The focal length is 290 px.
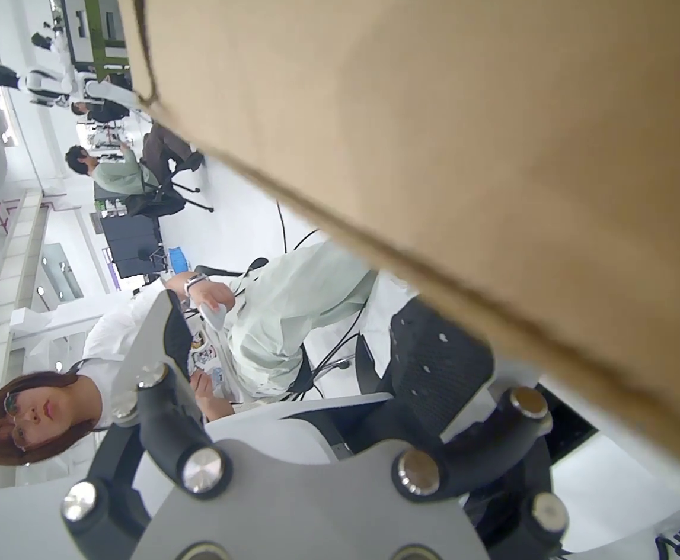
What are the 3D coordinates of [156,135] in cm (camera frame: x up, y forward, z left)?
(124.6, 225.2, 157.6)

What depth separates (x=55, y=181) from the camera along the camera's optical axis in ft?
15.548

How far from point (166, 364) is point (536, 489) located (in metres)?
0.102

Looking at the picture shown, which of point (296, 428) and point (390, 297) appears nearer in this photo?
point (296, 428)

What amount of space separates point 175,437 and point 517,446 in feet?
0.262

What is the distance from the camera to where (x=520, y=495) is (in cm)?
6.5

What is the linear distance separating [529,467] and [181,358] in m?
0.107

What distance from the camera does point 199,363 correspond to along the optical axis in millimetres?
819

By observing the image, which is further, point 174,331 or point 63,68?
point 63,68

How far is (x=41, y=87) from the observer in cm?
178.3

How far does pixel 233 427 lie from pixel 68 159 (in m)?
2.967

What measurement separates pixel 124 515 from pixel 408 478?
6.4 centimetres

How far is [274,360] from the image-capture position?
0.650 m

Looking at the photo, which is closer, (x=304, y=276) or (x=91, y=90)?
(x=304, y=276)

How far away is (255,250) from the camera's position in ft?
6.665

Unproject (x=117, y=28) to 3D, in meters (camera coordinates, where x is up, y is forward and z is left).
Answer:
(1.166, 1.119, 1.022)

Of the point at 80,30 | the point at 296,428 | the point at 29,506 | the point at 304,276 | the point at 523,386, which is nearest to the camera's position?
the point at 523,386

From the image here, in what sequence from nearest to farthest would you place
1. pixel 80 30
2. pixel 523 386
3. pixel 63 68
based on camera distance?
pixel 523 386 < pixel 80 30 < pixel 63 68

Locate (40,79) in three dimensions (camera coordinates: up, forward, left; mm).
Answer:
(1532, 1767, 2262)

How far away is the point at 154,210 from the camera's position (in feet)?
8.120

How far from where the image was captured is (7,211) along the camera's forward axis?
4456 millimetres

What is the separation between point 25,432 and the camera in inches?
20.87

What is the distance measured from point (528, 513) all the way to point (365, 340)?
0.680 metres
